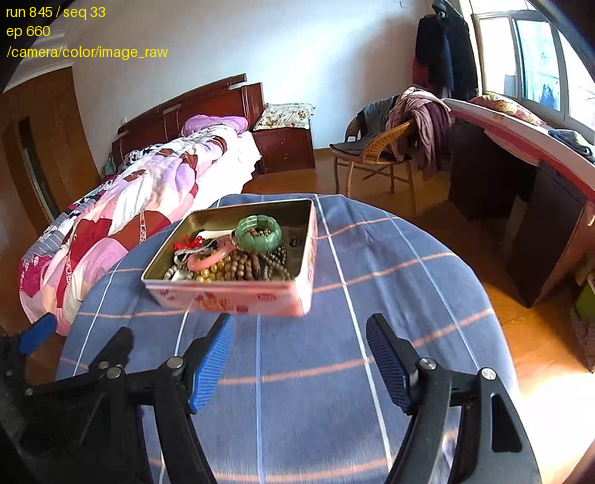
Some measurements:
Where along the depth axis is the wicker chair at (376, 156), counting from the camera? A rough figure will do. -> About 0.99 m
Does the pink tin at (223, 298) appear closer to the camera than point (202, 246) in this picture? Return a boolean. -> True
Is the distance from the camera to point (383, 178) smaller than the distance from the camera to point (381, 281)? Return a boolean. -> False
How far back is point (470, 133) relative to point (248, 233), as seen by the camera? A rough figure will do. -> About 0.66 m
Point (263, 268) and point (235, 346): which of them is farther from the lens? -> Point (263, 268)
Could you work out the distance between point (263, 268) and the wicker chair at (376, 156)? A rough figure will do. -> About 0.98 m
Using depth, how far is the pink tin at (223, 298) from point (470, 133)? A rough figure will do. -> About 1.52 m
